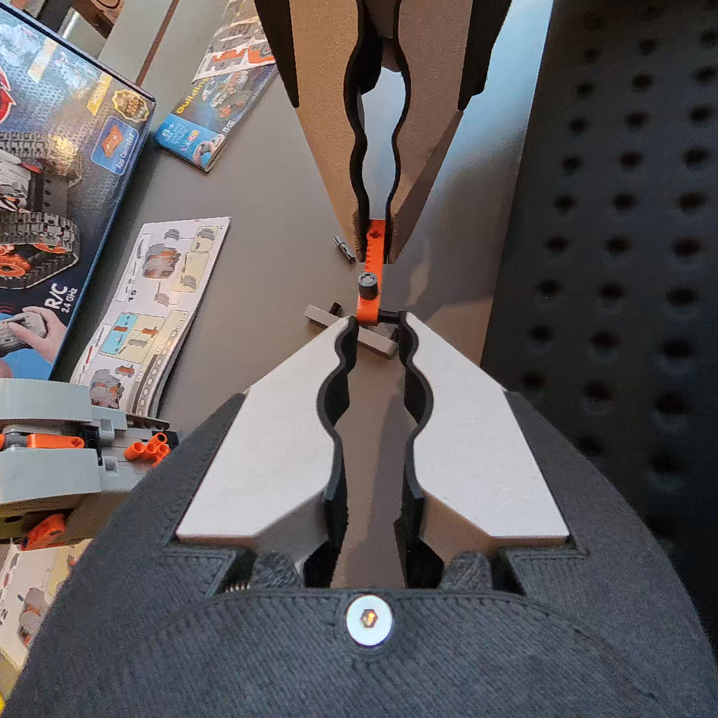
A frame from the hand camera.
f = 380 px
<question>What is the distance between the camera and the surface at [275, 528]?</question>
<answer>6.7 centimeters.</answer>
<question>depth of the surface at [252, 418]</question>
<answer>9.0 centimeters.</answer>
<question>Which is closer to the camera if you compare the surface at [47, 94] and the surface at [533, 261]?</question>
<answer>The surface at [533, 261].</answer>
